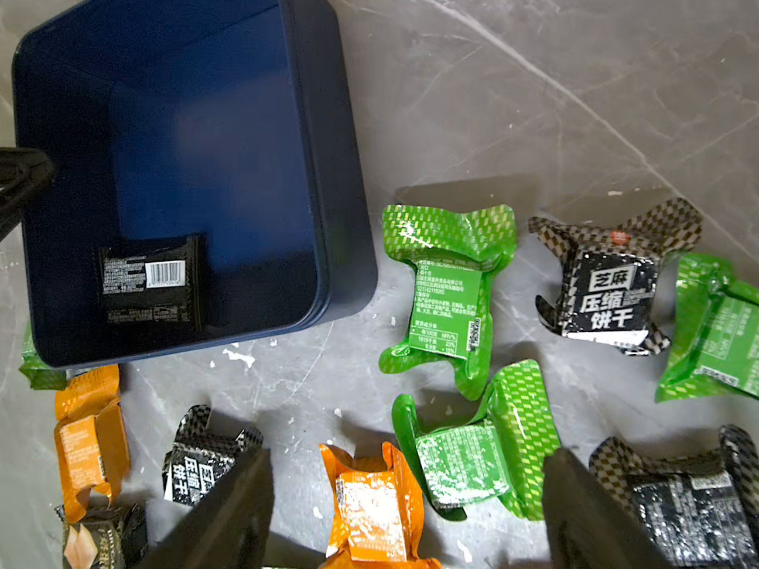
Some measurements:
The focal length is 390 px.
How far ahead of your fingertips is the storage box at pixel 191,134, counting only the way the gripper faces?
around 20.4 cm
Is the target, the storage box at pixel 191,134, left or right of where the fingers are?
left
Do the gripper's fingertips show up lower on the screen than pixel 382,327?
yes
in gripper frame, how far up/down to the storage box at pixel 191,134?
3.0 cm up
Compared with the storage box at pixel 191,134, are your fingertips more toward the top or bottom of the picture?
bottom
